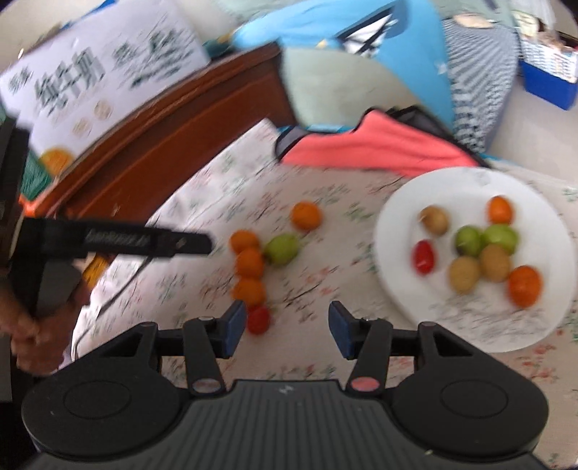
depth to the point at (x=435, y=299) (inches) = 7.0
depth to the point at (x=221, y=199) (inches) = 15.8
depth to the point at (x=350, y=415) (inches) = 1.8
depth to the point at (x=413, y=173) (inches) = 11.3
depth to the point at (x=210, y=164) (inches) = 16.2
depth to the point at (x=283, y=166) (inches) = 15.8
